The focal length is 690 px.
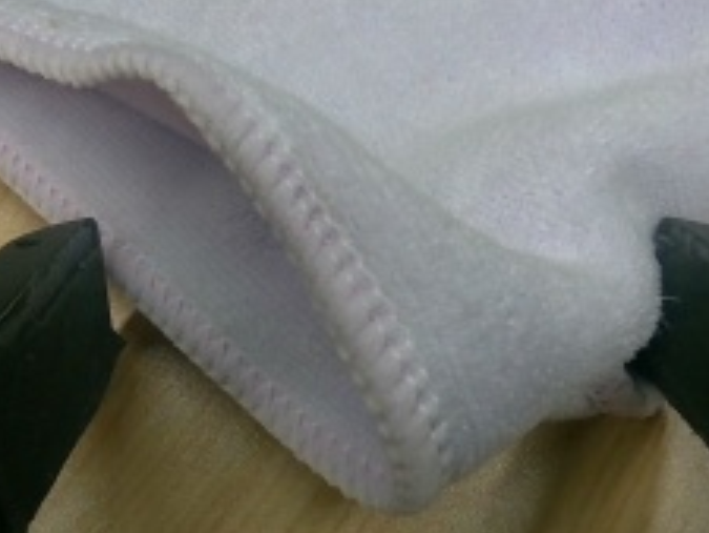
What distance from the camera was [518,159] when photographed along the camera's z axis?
0.309 feet

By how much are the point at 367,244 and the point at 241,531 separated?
0.148 ft

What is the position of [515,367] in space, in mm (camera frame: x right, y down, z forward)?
(17, 11, 73)

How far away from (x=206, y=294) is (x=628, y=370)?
0.059 meters

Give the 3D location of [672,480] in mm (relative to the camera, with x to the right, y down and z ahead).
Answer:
(45, 30, 97)

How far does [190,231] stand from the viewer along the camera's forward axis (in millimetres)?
93

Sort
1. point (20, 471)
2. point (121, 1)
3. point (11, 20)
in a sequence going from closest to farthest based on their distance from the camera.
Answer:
1. point (20, 471)
2. point (11, 20)
3. point (121, 1)

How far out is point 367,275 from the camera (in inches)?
2.79

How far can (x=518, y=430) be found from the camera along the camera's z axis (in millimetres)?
75

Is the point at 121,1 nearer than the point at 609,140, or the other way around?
the point at 609,140

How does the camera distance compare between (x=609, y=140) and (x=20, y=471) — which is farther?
(x=609, y=140)

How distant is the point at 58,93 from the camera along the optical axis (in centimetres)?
9.9

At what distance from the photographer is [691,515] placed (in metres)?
0.095

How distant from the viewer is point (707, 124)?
0.324 ft

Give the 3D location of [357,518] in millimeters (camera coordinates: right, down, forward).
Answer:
(0, 34, 92)

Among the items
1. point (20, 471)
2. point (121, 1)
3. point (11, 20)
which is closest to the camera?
point (20, 471)

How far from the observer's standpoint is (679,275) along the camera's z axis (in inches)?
3.28

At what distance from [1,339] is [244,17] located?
0.075m

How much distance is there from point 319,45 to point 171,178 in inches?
1.39

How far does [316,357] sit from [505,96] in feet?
0.168

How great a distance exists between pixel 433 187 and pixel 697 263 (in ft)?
0.110

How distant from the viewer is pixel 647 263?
8.7 cm
